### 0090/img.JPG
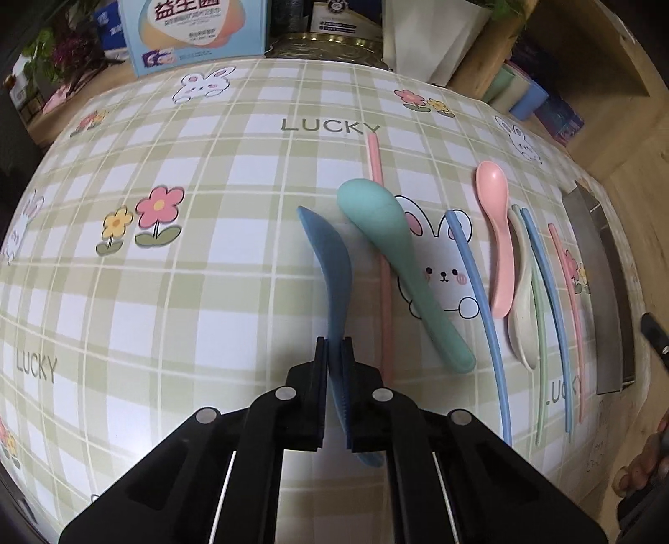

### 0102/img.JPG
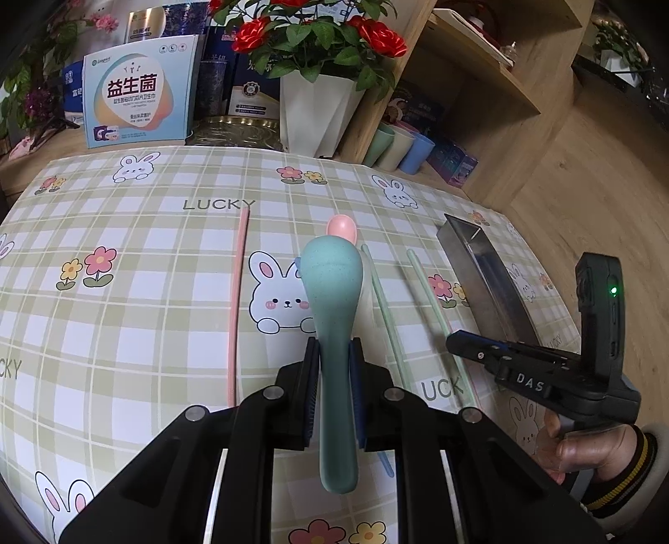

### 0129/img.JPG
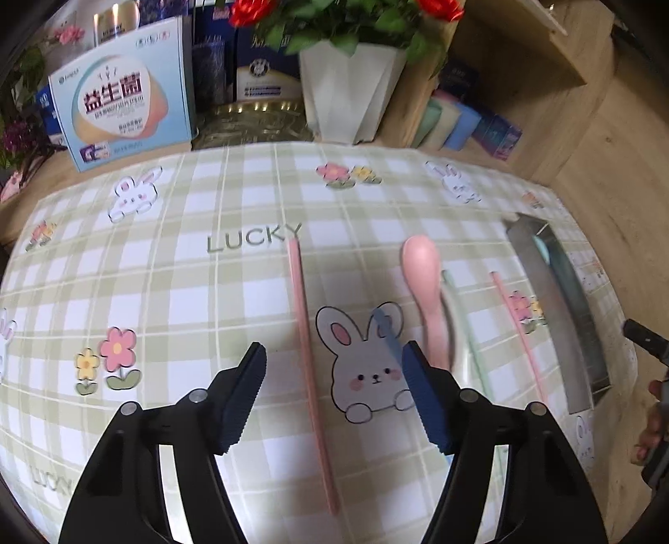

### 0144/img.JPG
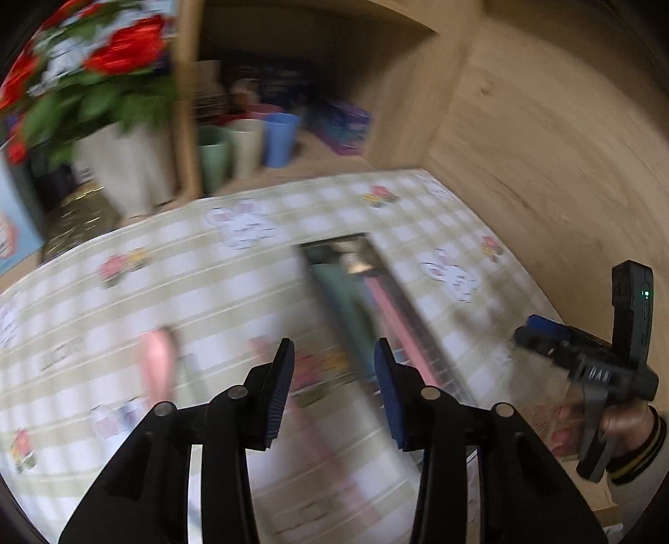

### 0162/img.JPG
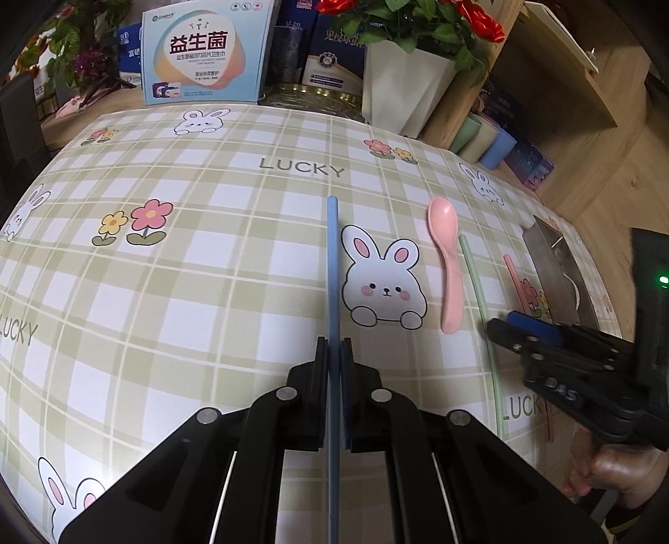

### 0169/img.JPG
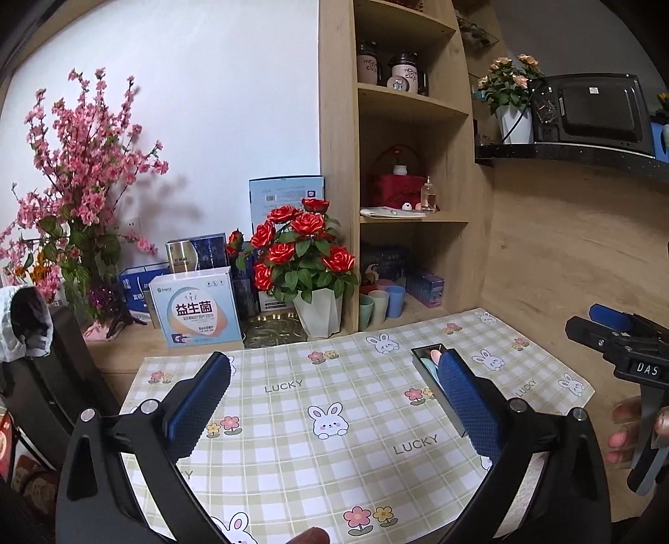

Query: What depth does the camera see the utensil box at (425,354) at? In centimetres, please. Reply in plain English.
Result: The depth is 63.2 centimetres.
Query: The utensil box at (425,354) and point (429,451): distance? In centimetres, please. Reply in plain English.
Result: About 28.9 centimetres.
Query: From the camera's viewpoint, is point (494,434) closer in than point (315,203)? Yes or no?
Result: Yes.
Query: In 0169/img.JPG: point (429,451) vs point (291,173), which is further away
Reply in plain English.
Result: Point (291,173) is farther.
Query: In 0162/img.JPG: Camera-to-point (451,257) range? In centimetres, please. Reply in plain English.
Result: It's about 21.5 centimetres away.
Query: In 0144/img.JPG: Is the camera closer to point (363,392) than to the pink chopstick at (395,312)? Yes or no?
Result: Yes.
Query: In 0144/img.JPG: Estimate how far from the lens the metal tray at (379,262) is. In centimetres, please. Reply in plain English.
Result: About 30.3 centimetres from the camera.
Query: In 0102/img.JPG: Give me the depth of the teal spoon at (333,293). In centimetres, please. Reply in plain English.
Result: 12.9 centimetres from the camera.
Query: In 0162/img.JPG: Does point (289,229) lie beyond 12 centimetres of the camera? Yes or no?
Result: Yes.
